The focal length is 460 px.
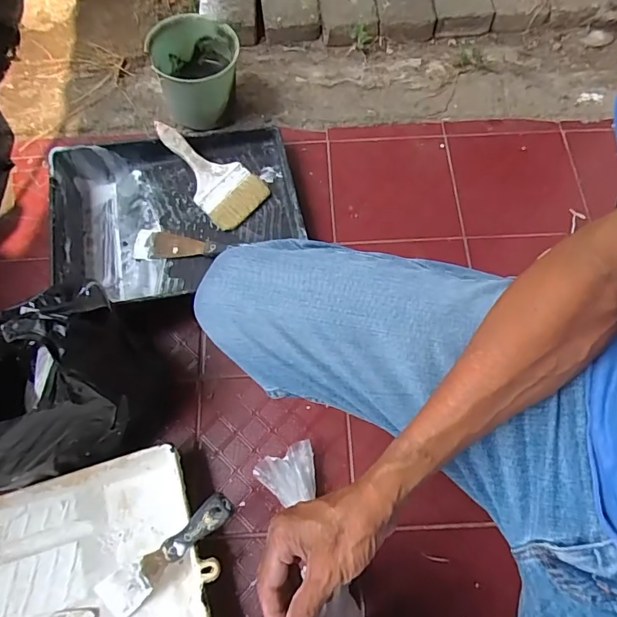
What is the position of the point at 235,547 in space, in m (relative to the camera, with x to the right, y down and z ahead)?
(-0.091, 0.297, 0.571)

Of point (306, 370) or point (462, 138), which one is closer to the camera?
point (306, 370)

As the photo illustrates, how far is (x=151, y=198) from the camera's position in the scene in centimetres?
72.3

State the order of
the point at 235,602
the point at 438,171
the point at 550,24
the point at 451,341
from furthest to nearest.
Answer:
the point at 550,24 > the point at 438,171 > the point at 235,602 > the point at 451,341

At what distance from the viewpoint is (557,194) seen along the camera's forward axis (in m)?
0.75

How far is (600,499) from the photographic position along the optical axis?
0.953 ft

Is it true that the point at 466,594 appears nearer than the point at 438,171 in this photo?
Yes

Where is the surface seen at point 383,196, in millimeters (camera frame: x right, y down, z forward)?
(122, -184, 752)

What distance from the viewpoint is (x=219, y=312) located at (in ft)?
1.29

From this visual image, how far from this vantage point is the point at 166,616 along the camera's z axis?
0.54 m

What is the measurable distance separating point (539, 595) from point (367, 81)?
81.6 centimetres

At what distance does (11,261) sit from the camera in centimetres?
71.7

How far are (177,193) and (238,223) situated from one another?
0.379ft

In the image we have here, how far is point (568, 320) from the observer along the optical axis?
0.30 metres

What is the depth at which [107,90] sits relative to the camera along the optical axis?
0.83 metres

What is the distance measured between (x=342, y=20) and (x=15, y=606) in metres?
1.02

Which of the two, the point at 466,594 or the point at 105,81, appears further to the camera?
the point at 105,81

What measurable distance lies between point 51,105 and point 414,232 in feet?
2.22

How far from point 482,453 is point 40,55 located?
104.1 cm

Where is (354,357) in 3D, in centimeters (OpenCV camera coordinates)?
(3.7, 4.0, 37.3)

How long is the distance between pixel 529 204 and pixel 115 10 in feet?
2.94

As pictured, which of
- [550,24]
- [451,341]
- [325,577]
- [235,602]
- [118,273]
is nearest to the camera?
[325,577]

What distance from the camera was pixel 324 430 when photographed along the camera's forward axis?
0.61 meters
